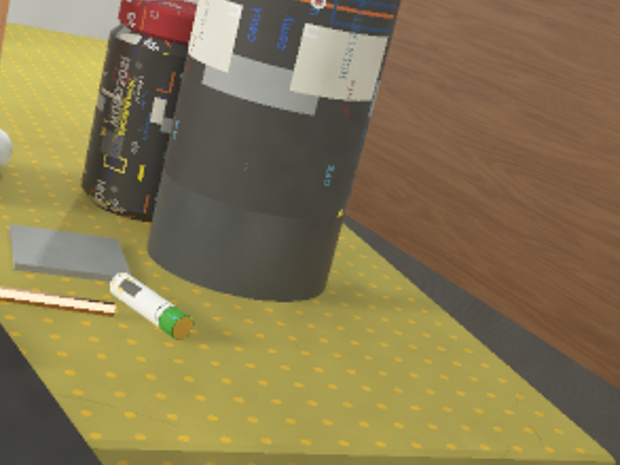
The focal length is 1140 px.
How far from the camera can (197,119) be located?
0.50 metres

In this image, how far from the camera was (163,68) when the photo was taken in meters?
0.55

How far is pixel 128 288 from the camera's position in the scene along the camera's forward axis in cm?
45.8

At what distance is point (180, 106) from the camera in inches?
20.01
